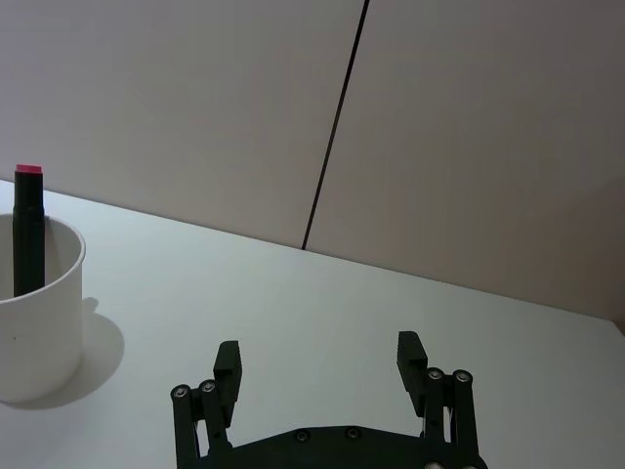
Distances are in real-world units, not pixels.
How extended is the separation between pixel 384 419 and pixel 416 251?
19.8 cm

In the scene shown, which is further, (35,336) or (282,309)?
(282,309)

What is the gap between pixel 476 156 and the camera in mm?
374

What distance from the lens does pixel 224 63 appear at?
359 millimetres

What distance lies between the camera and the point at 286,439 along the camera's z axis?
0.109m

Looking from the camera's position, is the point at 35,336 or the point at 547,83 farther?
the point at 547,83

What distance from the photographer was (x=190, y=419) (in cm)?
13.3

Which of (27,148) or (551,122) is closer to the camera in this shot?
(551,122)

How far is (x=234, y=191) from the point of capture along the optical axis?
43.3cm

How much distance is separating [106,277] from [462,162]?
1.197 feet

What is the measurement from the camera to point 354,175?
15.92 inches

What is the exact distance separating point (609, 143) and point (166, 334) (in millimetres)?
432

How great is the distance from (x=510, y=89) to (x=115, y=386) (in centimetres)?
40.7

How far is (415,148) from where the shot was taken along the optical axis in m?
0.378

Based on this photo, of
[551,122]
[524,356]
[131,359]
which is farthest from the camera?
[524,356]

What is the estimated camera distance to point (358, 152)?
390 millimetres

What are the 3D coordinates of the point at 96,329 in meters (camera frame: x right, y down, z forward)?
(-0.180, 0.080, 0.321)

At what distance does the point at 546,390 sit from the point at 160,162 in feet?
1.516

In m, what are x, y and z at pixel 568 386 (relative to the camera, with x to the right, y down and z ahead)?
(0.259, 0.151, 0.381)

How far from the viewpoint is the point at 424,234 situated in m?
0.433

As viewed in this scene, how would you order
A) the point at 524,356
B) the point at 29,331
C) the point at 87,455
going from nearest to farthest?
1. the point at 29,331
2. the point at 87,455
3. the point at 524,356

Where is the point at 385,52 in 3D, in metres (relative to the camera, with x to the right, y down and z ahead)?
(0.066, -0.160, 0.335)

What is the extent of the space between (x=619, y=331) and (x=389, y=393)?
331 millimetres
